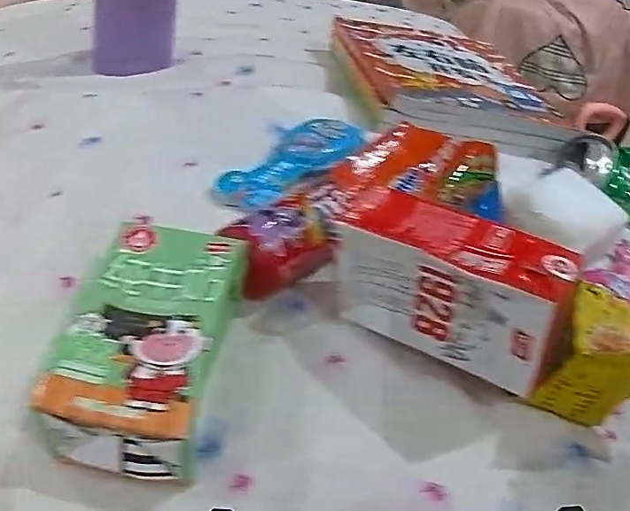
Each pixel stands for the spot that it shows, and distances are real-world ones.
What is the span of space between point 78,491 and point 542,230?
22.4 centimetres

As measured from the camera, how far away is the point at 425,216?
192 millimetres

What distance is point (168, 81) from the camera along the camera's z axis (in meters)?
0.364

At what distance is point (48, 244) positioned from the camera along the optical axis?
0.729ft

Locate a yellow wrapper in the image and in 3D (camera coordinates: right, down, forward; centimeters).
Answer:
(604, 357), at (9.9, 3.2, 16.7)

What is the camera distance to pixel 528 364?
0.555ft

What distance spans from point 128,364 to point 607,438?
0.576 ft

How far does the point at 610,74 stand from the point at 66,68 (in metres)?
1.433

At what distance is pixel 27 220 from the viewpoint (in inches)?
9.17

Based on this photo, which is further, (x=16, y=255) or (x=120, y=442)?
(x=16, y=255)

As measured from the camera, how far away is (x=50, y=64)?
38.0 centimetres

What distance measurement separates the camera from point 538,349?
0.534 ft

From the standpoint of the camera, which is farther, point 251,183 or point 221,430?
point 251,183

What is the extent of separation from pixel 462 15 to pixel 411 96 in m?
1.206

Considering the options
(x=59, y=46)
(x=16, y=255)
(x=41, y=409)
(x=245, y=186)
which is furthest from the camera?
(x=59, y=46)

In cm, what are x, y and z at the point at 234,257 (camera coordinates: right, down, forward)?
(-2.7, 0.0, 18.6)

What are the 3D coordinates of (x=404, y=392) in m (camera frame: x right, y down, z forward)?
(0.032, 0.048, 0.188)

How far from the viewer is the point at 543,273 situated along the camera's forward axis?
0.524 feet

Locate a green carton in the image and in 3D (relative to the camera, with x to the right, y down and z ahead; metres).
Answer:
(143, 348), at (-0.050, 0.025, 0.153)
